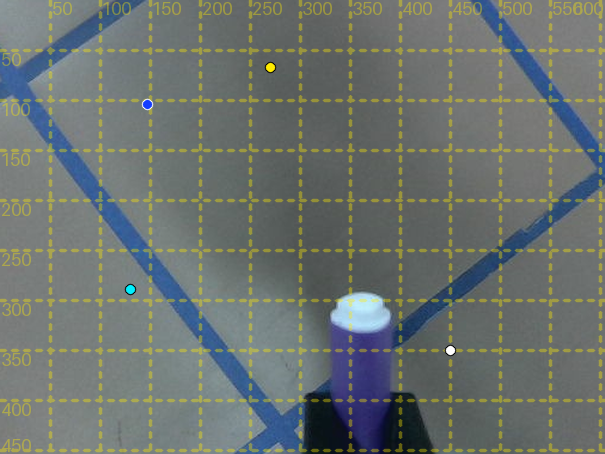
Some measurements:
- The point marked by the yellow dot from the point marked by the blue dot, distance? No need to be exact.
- around 72mm
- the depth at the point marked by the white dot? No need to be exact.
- around 309mm
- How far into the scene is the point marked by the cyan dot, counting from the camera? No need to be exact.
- around 306mm
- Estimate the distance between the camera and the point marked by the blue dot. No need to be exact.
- around 310mm
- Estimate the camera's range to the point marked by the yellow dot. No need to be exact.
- around 313mm
